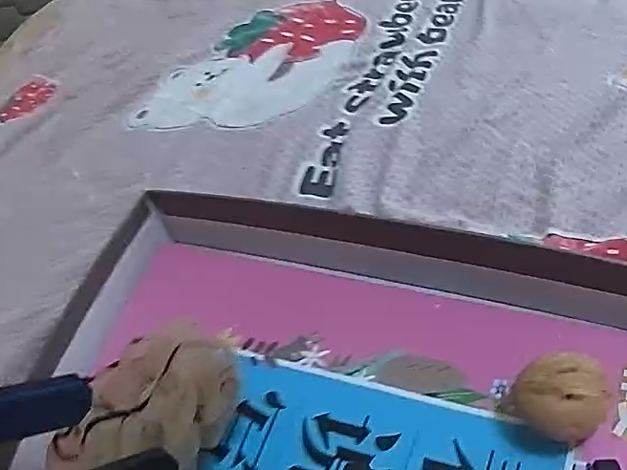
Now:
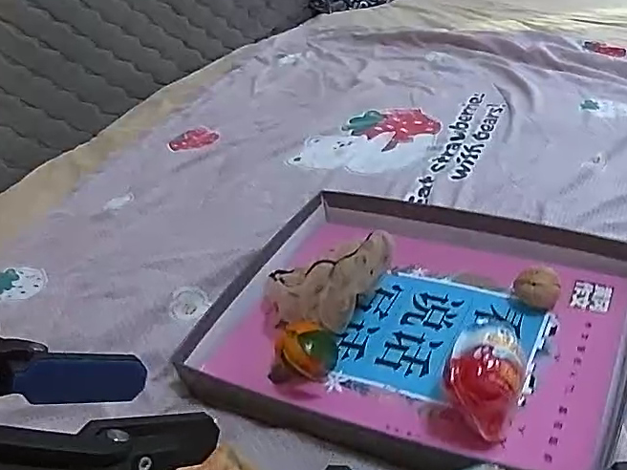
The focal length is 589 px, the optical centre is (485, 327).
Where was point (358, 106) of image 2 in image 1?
[246, 6]
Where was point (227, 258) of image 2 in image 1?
[24, 333]
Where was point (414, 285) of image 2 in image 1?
[305, 392]
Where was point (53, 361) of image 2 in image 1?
moved
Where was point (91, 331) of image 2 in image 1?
out of view
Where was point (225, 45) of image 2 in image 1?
out of view
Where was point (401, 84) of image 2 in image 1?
out of view
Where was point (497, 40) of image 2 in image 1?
out of view
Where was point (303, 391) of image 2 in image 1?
out of view
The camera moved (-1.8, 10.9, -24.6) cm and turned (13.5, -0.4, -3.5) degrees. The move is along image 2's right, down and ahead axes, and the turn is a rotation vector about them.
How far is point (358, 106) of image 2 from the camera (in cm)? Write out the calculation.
Match in image 1: (246, 6)
Lens distortion: too large to triangulate
Depth by eye ≈ 70.5 cm
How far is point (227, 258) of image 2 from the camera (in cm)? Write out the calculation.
Match in image 1: (24, 333)
Lens distortion: too large to triangulate
Depth by eye ≈ 48.9 cm
